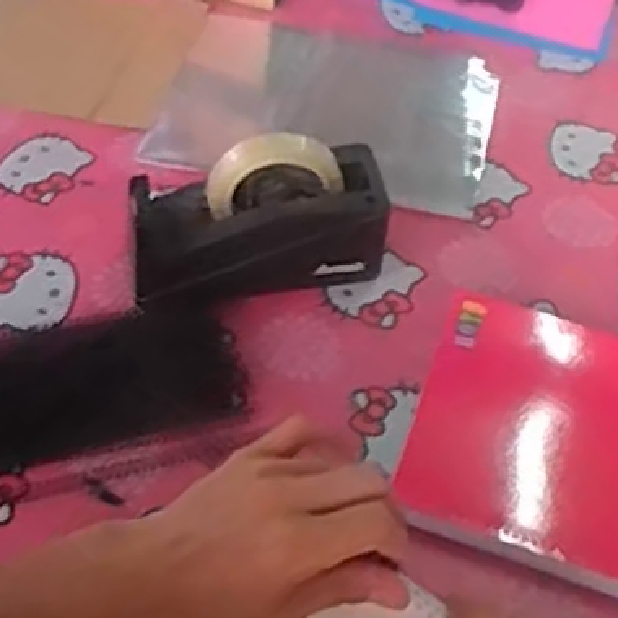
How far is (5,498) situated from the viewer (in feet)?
2.38

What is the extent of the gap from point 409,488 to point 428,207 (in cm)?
28.2

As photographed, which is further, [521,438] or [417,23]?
[417,23]

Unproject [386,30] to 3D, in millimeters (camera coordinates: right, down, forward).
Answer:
(86, -308, 1099)

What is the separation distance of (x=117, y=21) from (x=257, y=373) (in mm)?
478

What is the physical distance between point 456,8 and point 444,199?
12.22 inches

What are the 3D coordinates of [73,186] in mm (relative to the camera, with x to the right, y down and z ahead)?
(-213, -112, 921)

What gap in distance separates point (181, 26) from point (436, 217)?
1.215 ft

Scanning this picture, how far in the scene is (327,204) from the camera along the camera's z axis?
79.3cm

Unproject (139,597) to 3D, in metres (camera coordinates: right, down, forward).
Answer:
(-0.075, 0.127, 0.465)

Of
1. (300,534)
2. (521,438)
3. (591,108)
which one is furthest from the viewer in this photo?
(591,108)

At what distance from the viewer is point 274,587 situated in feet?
1.48

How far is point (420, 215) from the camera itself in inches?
35.48

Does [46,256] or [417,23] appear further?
[417,23]

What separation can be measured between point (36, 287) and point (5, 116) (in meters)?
0.22

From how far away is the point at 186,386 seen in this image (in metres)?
0.78

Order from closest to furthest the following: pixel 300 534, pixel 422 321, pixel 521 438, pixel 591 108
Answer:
pixel 300 534 < pixel 521 438 < pixel 422 321 < pixel 591 108

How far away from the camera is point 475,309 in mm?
813

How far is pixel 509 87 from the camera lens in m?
1.03

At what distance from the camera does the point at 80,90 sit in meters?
1.02

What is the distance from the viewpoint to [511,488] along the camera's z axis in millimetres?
735

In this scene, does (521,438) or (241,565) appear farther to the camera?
(521,438)

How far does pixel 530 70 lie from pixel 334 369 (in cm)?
45.0
